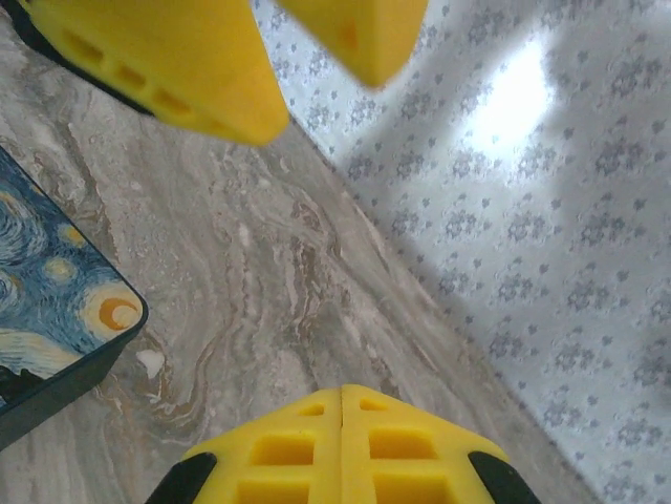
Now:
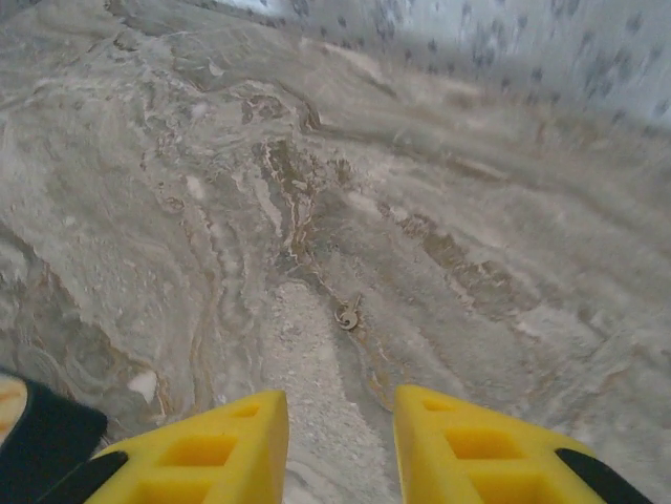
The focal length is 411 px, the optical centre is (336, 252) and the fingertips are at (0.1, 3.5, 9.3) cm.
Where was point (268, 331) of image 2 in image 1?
[264, 379]
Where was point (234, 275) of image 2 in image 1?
[252, 320]
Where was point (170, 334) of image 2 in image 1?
[187, 333]
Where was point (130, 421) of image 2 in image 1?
[127, 385]
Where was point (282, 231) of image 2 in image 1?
[295, 311]
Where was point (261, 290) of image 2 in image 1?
[268, 344]
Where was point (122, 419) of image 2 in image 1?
[120, 379]
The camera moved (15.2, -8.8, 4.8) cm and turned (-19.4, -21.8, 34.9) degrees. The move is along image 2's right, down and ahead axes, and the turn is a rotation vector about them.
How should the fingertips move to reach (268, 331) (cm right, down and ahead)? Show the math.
In image 1: (264, 379)
Lens distortion: small
With the camera's turn undone = (264, 379) rotated by (19.4, 21.8, -34.9) degrees = (457, 215)
Shift in x = 457 - 268 = 189 px
Pixels from centre = 457 - 336 = 121 px
Depth = (focal length × move right - pixels from centre × move ahead) / shift = (411 × 15.2 - 121 × 4.8) / 189 = (6247.2 - 580.8) / 189 = 5666.4 / 189 = 30.0 cm
Right of the camera = (x - centre x) × depth / focal length = (268 - 336) × 30.0 / 411 = -5.0 cm
Down from the camera = (y - centre y) × depth / focal length = (331 - 252) × 30.0 / 411 = 5.8 cm
From the fingertips = (right, down, depth) - fingertips = (-5.0, 5.8, 30.0) - (0.1, 3.5, 9.3) = (-5.1, 2.3, 20.7) cm
Between the fingers? no
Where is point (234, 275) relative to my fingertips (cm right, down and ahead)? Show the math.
In image 1: (252, 320)
Lens distortion: small
With the camera's turn undone = (252, 320) rotated by (19.4, 21.8, -34.9) degrees = (414, 175)
Shift in x = 414 - 234 = 180 px
Pixels from centre = 414 - 336 = 78 px
Depth = (focal length × move right - pixels from centre × move ahead) / shift = (411 × 15.2 - 78 × 4.8) / 180 = (6247.2 - 374.4) / 180 = 5872.8 / 180 = 32.6 cm
Right of the camera = (x - centre x) × depth / focal length = (234 - 336) × 32.6 / 411 = -8.1 cm
Down from the camera = (y - centre y) × depth / focal length = (275 - 252) × 32.6 / 411 = 1.8 cm
From the fingertips = (right, down, depth) - fingertips = (-8.1, 1.8, 32.6) - (0.1, 3.5, 9.3) = (-8.2, -1.7, 23.3) cm
Between the fingers? no
